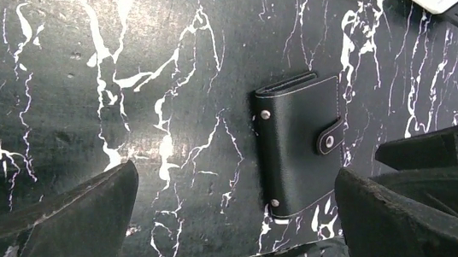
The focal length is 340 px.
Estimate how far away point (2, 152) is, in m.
0.158
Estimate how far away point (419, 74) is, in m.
0.383
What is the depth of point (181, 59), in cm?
20.4
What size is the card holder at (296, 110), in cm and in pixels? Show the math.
Actual span ≈ 10.4 cm
Edges: (293, 77), (309, 206)
Span in pixels = √((309 - 293)² + (206 - 77)²) = 130 px
